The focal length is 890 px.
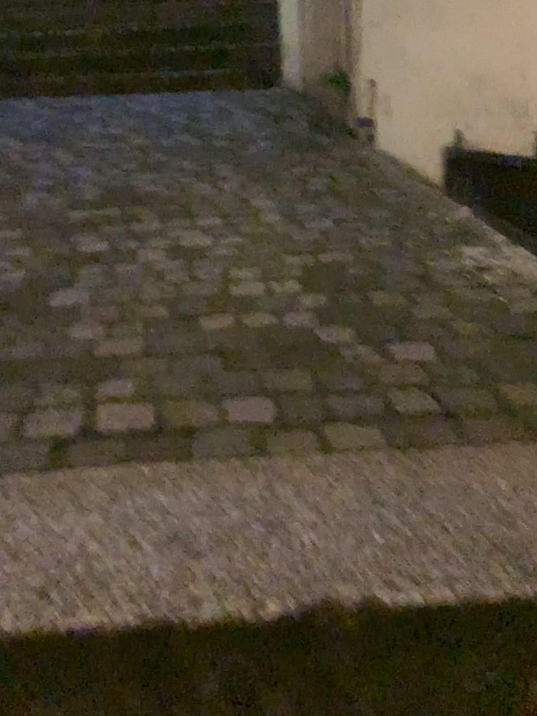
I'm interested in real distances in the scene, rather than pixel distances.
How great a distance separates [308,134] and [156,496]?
317 centimetres

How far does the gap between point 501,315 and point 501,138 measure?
0.65 metres

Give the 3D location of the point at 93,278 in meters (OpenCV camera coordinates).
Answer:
(-0.43, -0.20, 2.16)

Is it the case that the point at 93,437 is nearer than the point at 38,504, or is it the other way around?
the point at 38,504

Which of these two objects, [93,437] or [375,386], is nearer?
[93,437]

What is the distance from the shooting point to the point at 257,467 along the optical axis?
1.33 meters

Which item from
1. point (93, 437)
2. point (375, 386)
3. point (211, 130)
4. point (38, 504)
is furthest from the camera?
point (211, 130)

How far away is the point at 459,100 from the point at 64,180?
1491 millimetres

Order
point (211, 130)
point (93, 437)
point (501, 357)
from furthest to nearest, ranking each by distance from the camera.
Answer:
point (211, 130), point (501, 357), point (93, 437)

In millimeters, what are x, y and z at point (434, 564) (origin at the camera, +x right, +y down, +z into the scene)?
(192, 238, 1063)

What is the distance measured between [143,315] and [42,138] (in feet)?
8.59

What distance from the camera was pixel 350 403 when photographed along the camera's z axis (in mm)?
1490

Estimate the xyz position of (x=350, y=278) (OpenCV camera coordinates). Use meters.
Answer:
(0.19, -0.19, 2.12)

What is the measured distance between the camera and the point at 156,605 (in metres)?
1.02

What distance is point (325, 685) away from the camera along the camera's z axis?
1.04 metres

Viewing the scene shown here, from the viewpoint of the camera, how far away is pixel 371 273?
215 centimetres

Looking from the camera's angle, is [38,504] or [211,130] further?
[211,130]

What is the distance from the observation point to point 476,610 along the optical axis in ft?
3.32

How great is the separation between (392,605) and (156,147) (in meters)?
3.16

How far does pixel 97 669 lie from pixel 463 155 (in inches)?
78.3

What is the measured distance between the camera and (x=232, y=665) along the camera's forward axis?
1.03m

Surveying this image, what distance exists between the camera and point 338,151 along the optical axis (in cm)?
375

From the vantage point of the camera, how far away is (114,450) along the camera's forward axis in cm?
137
